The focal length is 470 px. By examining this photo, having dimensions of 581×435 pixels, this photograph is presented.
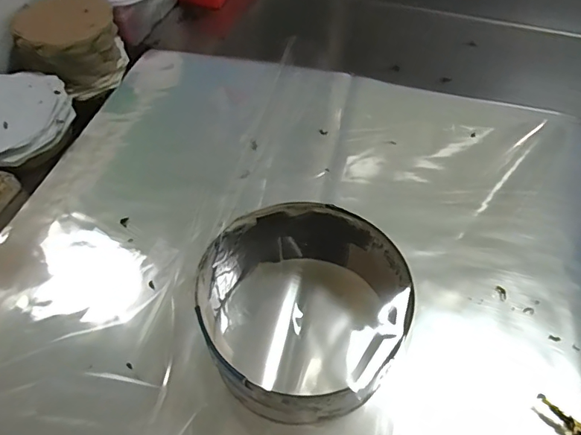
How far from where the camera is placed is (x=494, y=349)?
18.60 inches

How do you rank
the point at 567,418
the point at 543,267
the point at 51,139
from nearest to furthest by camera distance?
1. the point at 567,418
2. the point at 543,267
3. the point at 51,139

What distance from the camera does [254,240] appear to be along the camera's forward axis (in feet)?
1.59

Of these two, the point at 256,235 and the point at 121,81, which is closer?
the point at 256,235

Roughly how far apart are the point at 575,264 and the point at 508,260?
3.06 inches

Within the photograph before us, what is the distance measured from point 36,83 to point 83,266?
30.7 centimetres

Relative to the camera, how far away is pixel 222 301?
0.50 m

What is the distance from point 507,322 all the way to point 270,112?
0.41 meters

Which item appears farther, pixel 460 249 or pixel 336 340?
pixel 460 249

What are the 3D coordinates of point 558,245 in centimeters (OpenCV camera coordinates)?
(32.2, 3.4, 54.9)

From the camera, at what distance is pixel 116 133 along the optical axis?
723mm

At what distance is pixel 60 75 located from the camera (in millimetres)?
682

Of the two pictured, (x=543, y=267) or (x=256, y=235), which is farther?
(x=543, y=267)

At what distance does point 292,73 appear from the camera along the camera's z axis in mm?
708

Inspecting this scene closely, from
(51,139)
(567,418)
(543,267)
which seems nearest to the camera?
(567,418)

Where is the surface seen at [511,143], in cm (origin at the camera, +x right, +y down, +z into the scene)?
(30.7, -10.3, 64.3)

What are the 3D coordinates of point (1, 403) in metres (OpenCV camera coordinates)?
(-0.275, 0.177, 0.448)

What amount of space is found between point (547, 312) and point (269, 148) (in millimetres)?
403

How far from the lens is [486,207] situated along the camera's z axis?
618 mm

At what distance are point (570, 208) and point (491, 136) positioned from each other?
14.2 centimetres

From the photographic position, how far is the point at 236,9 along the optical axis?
40.06 inches

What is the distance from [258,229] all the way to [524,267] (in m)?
0.31

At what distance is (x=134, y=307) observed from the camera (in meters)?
0.51
